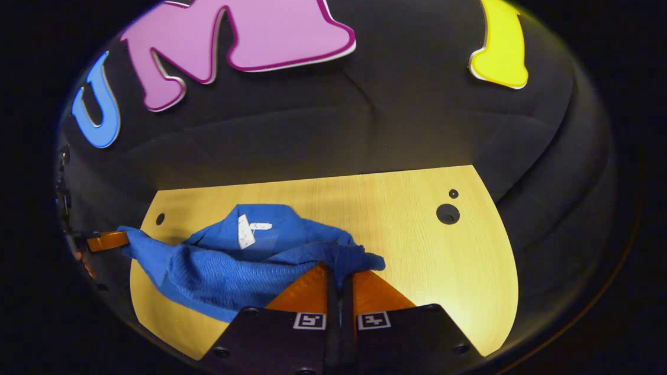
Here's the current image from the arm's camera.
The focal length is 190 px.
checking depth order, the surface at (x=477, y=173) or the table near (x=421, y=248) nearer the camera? The table near (x=421, y=248).
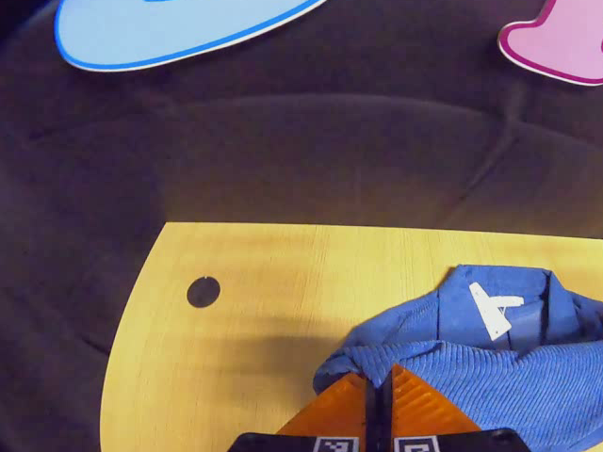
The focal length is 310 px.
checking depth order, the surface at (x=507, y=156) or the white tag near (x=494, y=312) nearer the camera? The surface at (x=507, y=156).
